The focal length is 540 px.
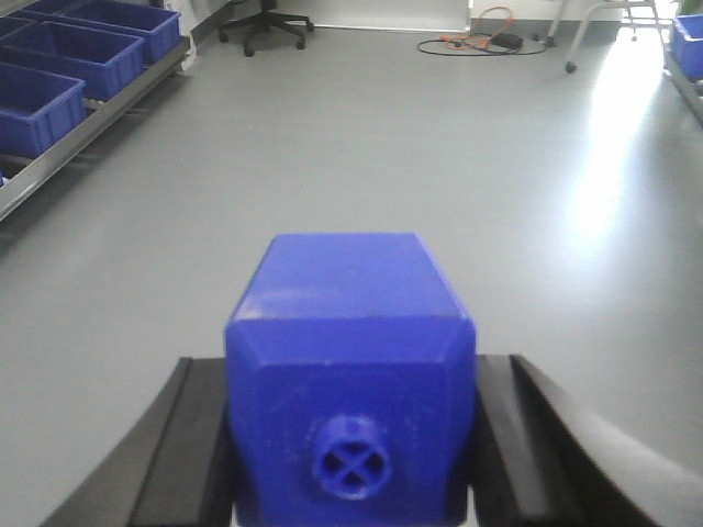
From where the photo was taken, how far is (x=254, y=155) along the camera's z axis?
87.83 inches

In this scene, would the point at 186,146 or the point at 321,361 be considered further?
the point at 186,146

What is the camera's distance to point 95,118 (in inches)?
85.03

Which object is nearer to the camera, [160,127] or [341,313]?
[341,313]

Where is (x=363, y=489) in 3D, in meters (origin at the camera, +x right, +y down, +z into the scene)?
(0.002, 0.038, 0.085)

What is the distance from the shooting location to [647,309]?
1.448 m

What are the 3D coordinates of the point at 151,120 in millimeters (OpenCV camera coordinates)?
(-936, -582, 2541)

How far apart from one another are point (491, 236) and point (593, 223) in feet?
1.107

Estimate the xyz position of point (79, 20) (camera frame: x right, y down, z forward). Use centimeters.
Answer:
(-121.1, -100.0, 243.4)

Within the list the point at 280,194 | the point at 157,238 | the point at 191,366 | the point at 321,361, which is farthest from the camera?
the point at 280,194

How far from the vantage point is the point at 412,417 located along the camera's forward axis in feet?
0.283

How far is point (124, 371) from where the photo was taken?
53.58 inches

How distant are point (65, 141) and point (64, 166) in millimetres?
244

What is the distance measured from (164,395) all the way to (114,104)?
2455mm

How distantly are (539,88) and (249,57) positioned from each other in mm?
1619

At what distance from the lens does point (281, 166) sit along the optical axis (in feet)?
7.046

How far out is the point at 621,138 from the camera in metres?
2.192

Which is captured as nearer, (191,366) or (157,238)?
(191,366)

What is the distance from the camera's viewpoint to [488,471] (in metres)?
0.089

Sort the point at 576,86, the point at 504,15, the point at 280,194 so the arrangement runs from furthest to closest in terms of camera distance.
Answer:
the point at 504,15, the point at 576,86, the point at 280,194

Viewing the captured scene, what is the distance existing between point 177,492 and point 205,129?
2513 mm

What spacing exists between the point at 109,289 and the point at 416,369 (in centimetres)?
169.6

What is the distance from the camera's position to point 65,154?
6.617ft
